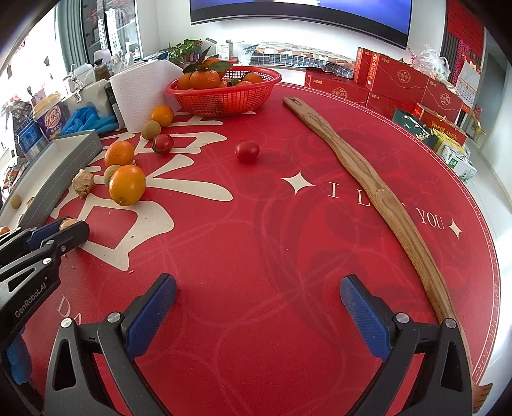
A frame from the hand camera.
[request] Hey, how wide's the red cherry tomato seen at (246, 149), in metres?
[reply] 0.022 metres
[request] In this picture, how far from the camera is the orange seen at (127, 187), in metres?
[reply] 0.131 metres
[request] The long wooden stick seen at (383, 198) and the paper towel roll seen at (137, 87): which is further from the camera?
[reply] The paper towel roll
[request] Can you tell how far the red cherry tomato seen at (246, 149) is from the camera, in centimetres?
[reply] 16.8 centimetres
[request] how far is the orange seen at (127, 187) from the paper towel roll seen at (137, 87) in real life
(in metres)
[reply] 0.169 metres
